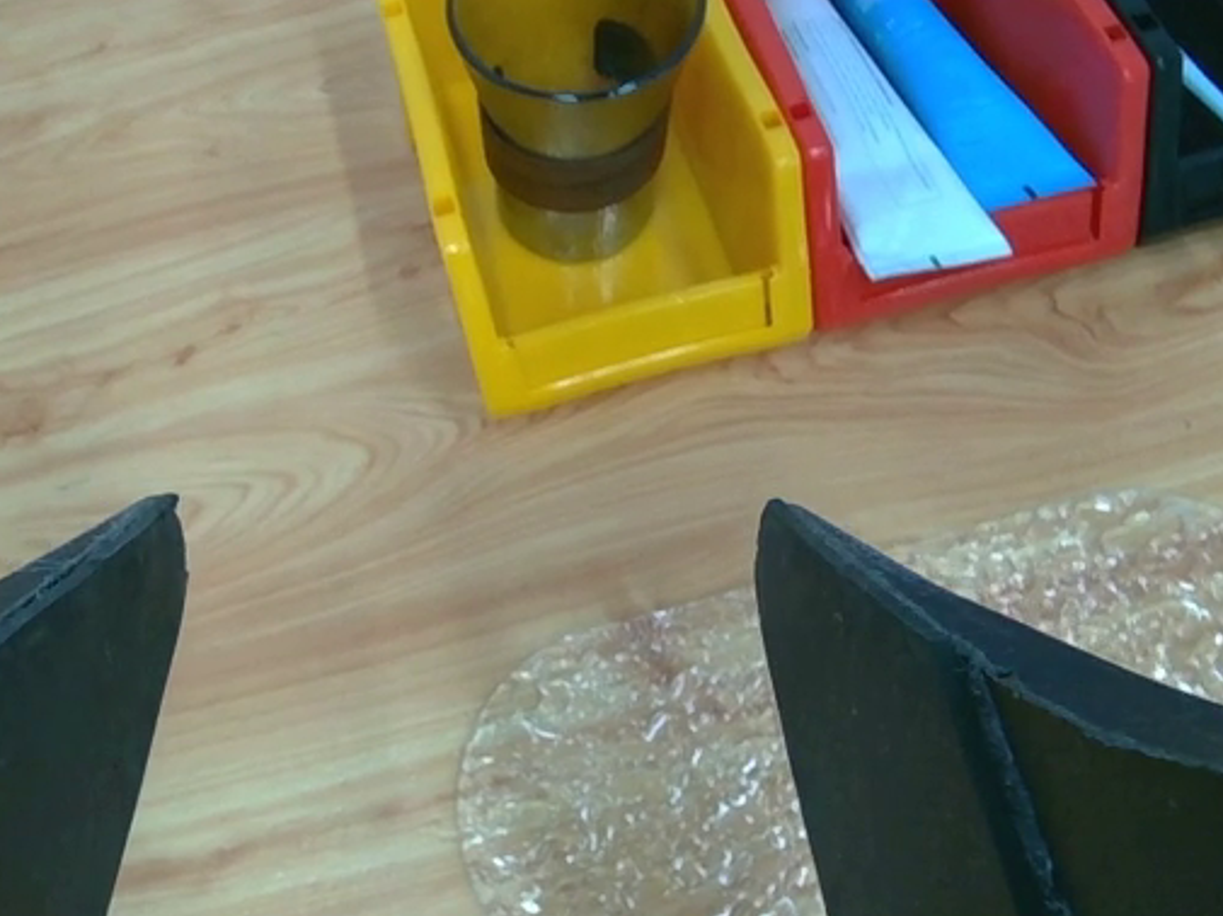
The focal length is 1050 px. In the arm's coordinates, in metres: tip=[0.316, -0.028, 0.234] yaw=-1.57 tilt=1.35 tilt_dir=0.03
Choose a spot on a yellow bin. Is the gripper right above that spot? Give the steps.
Yellow bin: at (696, 299)
Going straight down, the gripper lands at: (547, 749)
Error right in the image ≈ 0.056 m
Error up in the image ≈ 0.142 m
Image right, in the arm's axes = (cos(yaw), sin(yaw)) = (cos(-1.57), sin(-1.57)) = (0.001, -1.000)
Image up, in the arm's axes = (-sin(yaw), cos(yaw)) = (1.000, 0.001)
Move = error right × image right + error up × image up = 0.056 × (0.001, -1.000) + 0.142 × (1.000, 0.001) = (0.142, -0.056) m
Target = tip + move = (0.316, -0.028) + (0.142, -0.056) = (0.458, -0.084) m
Length of the move = √(0.142² + (-0.056)²) = 0.153 m
Lined up (within 0.02 m)? 0.153 ≥ 0.02, so no
